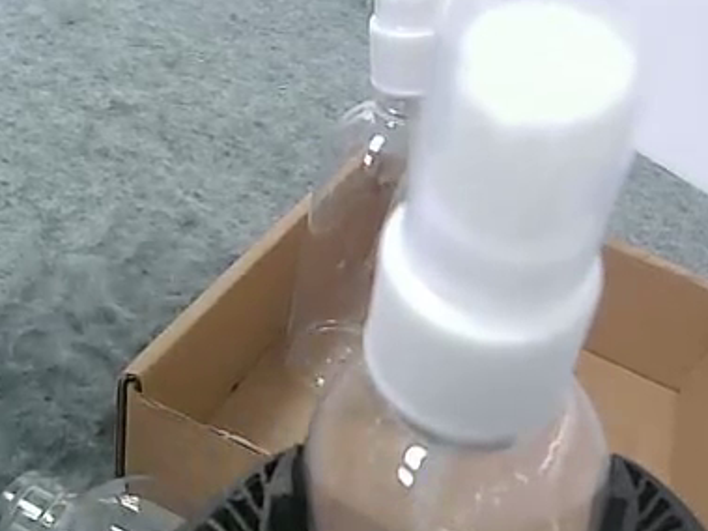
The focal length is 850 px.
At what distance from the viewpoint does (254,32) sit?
1.653 feet

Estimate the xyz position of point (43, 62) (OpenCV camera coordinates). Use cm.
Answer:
(-15.2, -9.9, 43.7)

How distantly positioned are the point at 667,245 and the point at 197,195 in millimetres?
244

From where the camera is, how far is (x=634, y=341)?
0.34 meters

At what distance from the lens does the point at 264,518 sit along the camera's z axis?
0.363 feet

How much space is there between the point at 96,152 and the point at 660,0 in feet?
1.00

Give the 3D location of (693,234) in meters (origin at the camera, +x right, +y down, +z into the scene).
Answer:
(0.185, -0.017, 0.449)

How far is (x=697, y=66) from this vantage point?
0.46 metres

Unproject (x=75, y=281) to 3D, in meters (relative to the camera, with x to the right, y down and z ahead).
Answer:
(-0.105, 0.006, 0.330)

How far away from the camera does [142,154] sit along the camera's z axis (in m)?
0.40

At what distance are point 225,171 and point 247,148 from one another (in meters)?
0.02

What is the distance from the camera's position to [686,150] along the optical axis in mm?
476

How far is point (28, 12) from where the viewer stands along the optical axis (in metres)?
0.47

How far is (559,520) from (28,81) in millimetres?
383

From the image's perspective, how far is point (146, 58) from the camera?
18.10 inches

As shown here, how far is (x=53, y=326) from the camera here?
314 mm
